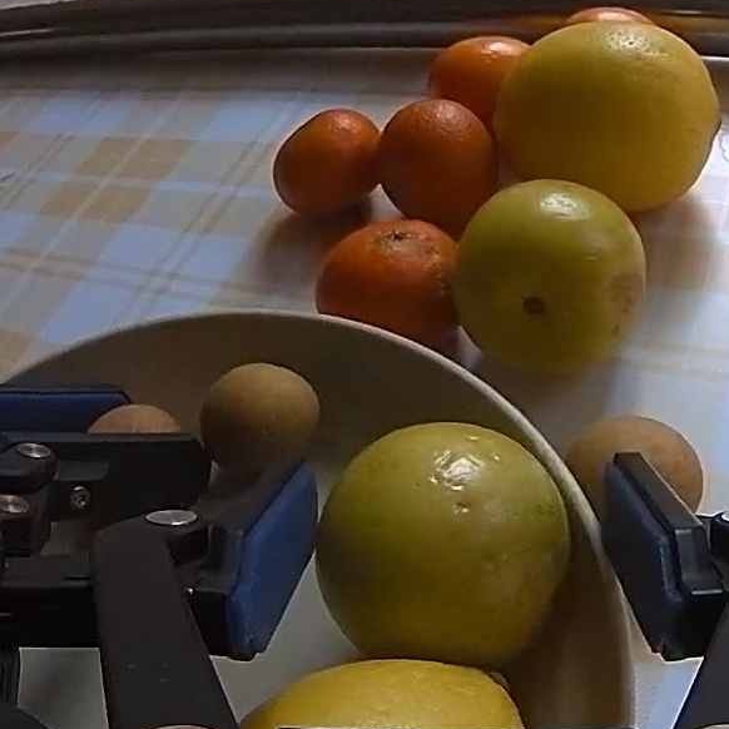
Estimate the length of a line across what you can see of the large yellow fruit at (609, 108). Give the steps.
True size: about 5.9 cm
Edges: (507, 75), (712, 141)
Apparent size = sqrt((712 - 507)^2 + (141 - 75)^2) = 215 px
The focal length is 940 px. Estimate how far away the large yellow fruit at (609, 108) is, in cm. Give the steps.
Distance = focal length * true size / apparent size = 940 * 5.9 / 215 = 25.8 cm
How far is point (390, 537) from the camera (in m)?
0.135
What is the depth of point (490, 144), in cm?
26.3
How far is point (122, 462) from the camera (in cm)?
18.2
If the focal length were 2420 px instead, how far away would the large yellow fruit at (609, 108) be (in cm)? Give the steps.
Distance = focal length * true size / apparent size = 2420 * 5.9 / 215 = 66.4 cm
